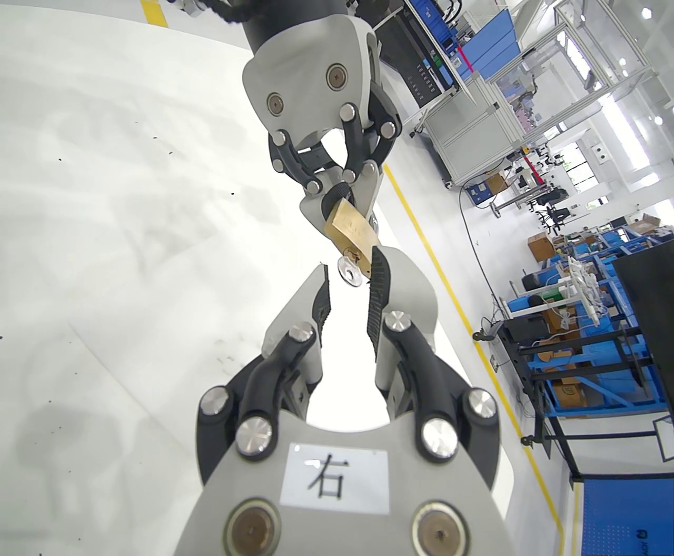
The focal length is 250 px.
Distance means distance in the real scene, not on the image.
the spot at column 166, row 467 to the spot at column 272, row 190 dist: 32.5 cm
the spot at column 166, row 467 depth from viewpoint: 18.8 cm
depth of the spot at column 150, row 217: 24.8 cm
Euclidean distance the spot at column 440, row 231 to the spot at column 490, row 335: 103.9 cm
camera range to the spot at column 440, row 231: 246.5 cm
